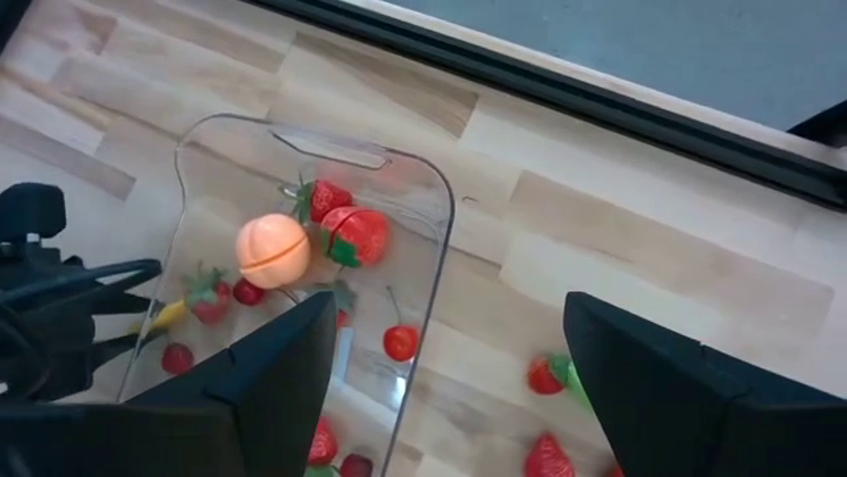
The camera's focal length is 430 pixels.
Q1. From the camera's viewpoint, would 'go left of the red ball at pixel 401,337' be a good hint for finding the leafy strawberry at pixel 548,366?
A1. no

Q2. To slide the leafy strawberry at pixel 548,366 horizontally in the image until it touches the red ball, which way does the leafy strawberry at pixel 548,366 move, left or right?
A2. left

